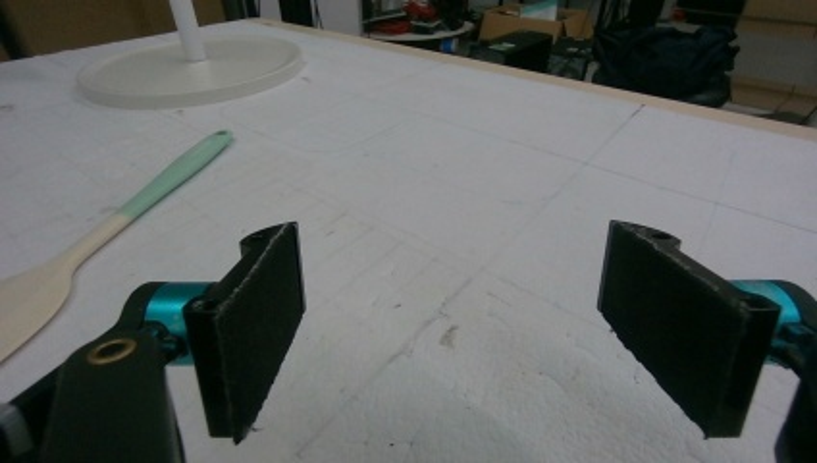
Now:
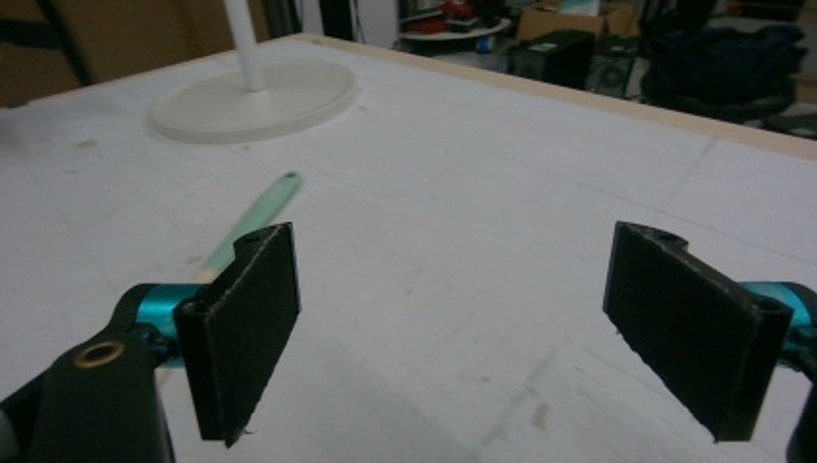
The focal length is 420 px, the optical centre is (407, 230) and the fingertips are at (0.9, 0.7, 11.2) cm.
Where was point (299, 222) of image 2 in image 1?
[226, 175]
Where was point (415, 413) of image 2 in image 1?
[323, 337]
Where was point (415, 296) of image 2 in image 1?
[336, 236]
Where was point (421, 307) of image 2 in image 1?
[341, 246]
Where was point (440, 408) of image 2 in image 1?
[349, 332]
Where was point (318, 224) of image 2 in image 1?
[246, 177]
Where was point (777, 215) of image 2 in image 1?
[693, 166]
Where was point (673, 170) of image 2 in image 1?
[601, 130]
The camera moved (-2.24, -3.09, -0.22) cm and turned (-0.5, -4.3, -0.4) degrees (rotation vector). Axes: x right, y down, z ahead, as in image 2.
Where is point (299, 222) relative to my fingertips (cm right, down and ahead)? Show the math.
In image 1: (226, 175)
Lens distortion: small
Without the rotation = (226, 175) rotated by (0.5, 4.3, 0.4) degrees = (262, 172)
Shift in y = 172 − 222 = -50 px
Pixels from centre = 172 − 230 = -58 px
Depth = (focal length × move down − pixels from centre × move ahead) ÷ shift = (420 × (-3.09) − (-58) × (-0.22)) ÷ (-50) = (-1297.8 − 12.76) ÷ (-50) = -1310.56 ÷ (-50) = 26.2 cm
Right of the camera = (x − centre x) × depth ÷ focal length = (299 − 407) × 26.2 ÷ 420 = -6.7 cm
Down from the camera = (y − centre y) × depth ÷ focal length = (222 − 230) × 26.2 ÷ 420 = -0.5 cm
Offset = (right, down, depth) − fingertips = (-6.7, -0.5, 26.2) − (0.9, 0.7, 11.2) = (-7.6, -1.2, 15.0) cm
Between the fingers? no
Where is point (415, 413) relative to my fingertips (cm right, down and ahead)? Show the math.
In image 1: (323, 337)
Lens distortion: small
Without the rotation = (323, 337) rotated by (0.5, 4.3, 0.4) degrees = (355, 331)
Shift in y = 331 − 413 = -82 px
Pixels from centre = 331 − 230 = 101 px
Depth = (focal length × move down − pixels from centre × move ahead) ÷ shift = (420 × (-3.09) − 101 × (-0.22)) ÷ (-82) = (-1297.8 − (-22.22)) ÷ (-82) = -1275.58 ÷ (-82) = 15.6 cm
Right of the camera = (x − centre x) × depth ÷ focal length = (415 − 407) × 15.6 ÷ 420 = 0.3 cm
Down from the camera = (y − centre y) × depth ÷ focal length = (413 − 230) × 15.6 ÷ 420 = 6.8 cm
Offset = (right, down, depth) − fingertips = (0.3, 6.8, 15.6) − (0.9, 0.7, 11.2) = (-0.6, 6.1, 4.4) cm
Between the fingers? no
